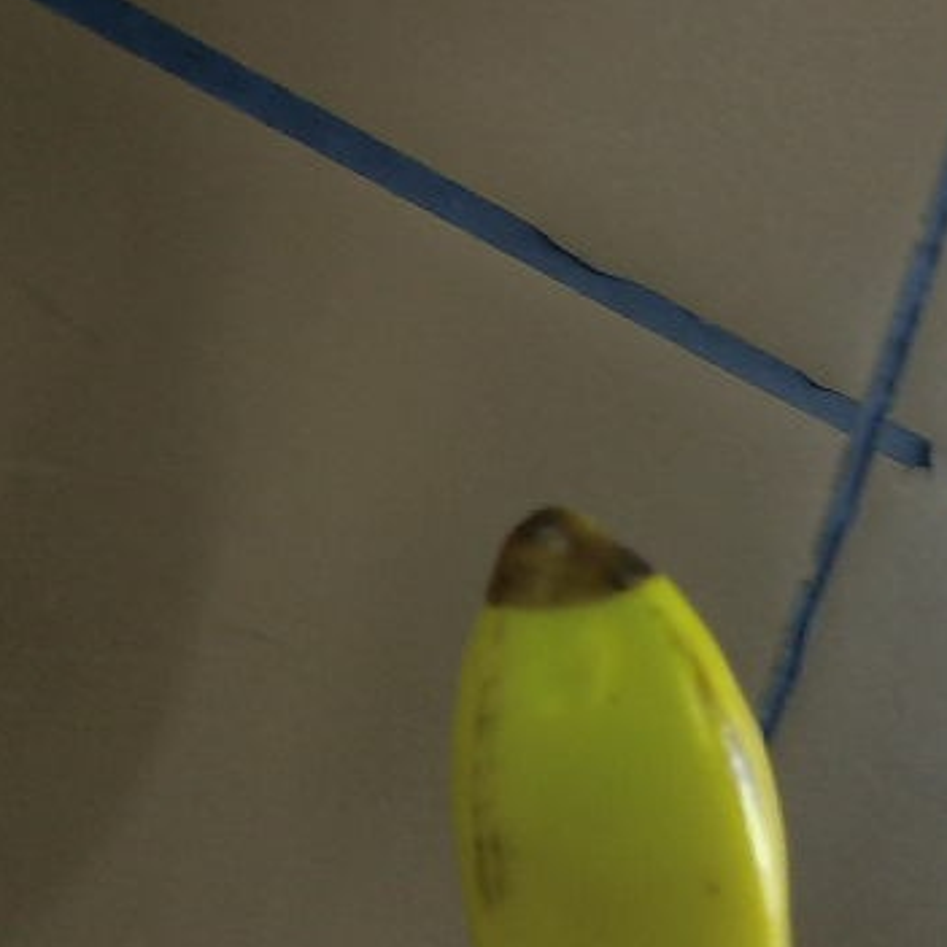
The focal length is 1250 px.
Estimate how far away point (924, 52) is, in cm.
36.7
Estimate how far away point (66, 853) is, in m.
0.275
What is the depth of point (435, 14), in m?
0.307
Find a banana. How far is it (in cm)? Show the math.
Position in the image: (621, 845)
Edges: (455, 781), (767, 765)
Span in pixels = √((767 - 455)² + (781 - 765)²) = 312 px
Physical span ≈ 3.4 cm
Depth = focal length · physical span / span in pixels = 1250 · 3.4 / 312 = 13.6 cm
